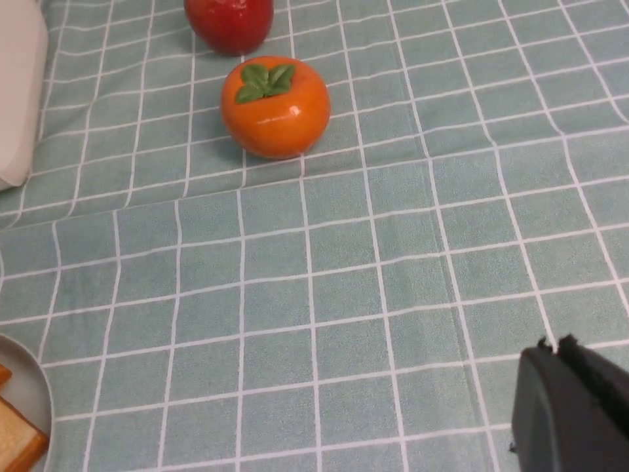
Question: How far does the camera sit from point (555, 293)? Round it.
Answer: roughly 37 centimeters

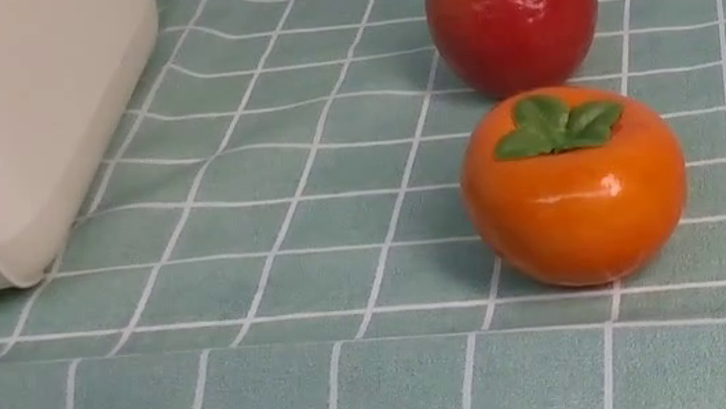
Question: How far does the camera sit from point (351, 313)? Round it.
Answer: roughly 50 centimeters

